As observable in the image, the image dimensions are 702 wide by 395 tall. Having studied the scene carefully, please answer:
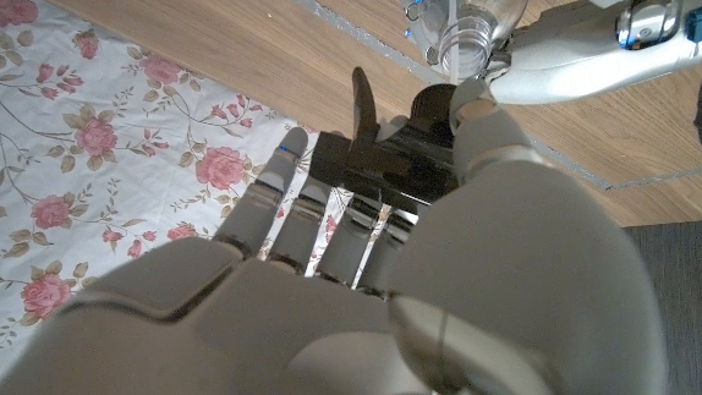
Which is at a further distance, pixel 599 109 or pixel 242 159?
pixel 242 159

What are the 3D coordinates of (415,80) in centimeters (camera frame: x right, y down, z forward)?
(9.5, -15.9, 41.1)

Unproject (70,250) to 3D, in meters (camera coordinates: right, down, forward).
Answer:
(-0.444, 0.078, 0.426)

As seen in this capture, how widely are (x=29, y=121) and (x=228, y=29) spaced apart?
34.6 cm

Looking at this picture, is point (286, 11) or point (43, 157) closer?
point (286, 11)

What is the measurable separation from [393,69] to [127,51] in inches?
18.80

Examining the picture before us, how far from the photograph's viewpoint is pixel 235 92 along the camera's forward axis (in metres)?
0.56

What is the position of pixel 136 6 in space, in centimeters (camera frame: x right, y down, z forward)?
(-31.5, -25.8, 41.6)

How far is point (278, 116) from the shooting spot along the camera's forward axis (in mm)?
590

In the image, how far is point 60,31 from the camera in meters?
0.47

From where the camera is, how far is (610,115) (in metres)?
0.38

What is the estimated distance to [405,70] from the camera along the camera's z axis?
399 mm

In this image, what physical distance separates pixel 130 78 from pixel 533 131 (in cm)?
70.0

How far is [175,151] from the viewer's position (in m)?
0.51

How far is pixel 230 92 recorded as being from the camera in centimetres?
55.9

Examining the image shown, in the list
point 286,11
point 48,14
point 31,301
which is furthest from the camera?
point 48,14

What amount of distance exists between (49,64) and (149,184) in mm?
225

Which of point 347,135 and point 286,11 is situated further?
point 347,135

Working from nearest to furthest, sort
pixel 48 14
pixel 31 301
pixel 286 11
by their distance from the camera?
1. pixel 286 11
2. pixel 31 301
3. pixel 48 14

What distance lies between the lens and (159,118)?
1.662ft

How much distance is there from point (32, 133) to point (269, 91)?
0.37m

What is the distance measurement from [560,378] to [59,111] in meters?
0.67

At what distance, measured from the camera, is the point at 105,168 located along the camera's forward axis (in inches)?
18.25
